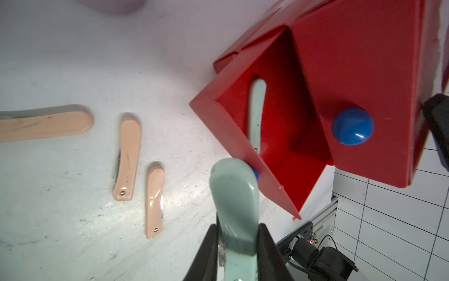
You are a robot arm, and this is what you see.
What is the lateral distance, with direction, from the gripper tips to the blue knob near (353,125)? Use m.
0.101 meters to the right or so.
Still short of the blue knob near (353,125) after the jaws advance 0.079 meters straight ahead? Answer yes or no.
No.
